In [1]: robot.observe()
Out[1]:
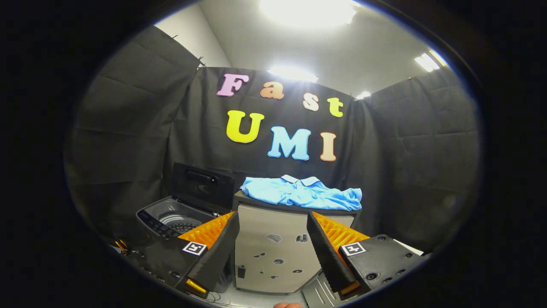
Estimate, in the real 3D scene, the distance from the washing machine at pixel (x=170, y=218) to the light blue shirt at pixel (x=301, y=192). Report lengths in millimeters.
677
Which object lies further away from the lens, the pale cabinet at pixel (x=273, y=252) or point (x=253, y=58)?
point (x=253, y=58)
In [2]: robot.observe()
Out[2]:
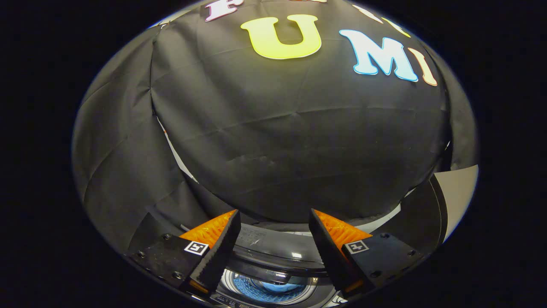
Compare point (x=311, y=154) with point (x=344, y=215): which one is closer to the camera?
point (x=311, y=154)
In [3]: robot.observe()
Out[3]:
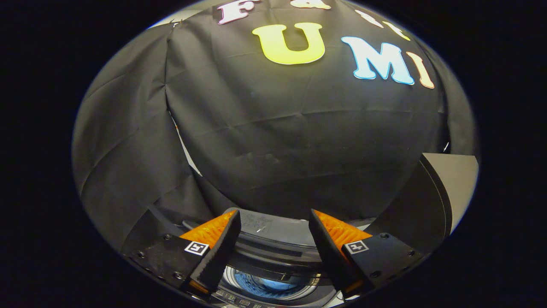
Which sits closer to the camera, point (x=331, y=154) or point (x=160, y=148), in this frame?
point (x=160, y=148)
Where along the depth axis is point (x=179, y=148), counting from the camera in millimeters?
550
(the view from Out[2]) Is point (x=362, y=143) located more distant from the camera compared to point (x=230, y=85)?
yes
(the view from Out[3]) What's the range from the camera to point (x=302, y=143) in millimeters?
680
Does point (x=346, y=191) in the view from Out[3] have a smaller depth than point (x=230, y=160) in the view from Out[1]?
yes
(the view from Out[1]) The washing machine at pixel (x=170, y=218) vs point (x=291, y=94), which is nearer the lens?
washing machine at pixel (x=170, y=218)
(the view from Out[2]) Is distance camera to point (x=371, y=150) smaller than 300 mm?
no
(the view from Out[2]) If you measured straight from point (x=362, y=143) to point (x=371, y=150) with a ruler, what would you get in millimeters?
78
